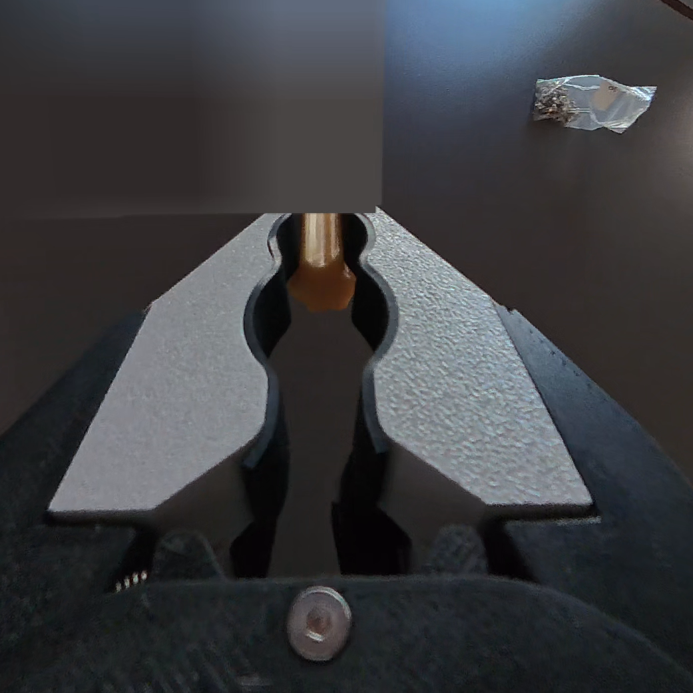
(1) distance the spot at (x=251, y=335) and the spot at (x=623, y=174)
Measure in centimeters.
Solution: 27.3 centimeters
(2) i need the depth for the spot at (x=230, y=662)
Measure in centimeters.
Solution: 5.3 centimeters
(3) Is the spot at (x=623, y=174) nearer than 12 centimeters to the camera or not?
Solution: no
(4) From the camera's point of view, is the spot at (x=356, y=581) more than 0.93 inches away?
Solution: yes
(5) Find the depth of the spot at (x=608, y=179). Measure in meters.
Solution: 0.279 meters
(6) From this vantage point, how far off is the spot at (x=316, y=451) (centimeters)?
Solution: 17.4 centimeters
